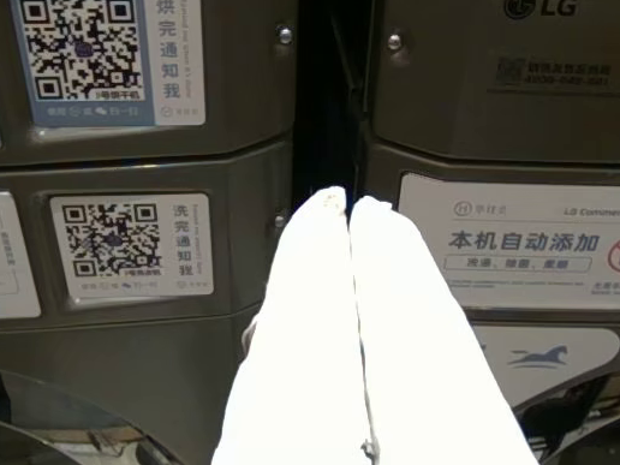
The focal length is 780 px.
Can you see whether point (412,76) or point (584,335) is farther from the camera?

Point (584,335).

Could you tell me how far apart point (36,145) and point (584,335) really are, in m?

0.400m.

Taking point (214,126) as the closer one, how much farther is point (177,292), in m?

0.075m.

camera to point (471,22) distance pls
Answer in m.

0.434m.

Please give distance of point (274,174) from point (214,126). Answer in m.

0.061m.

Find the distance between point (36,145) and the camera. Answer in m.

0.458m.

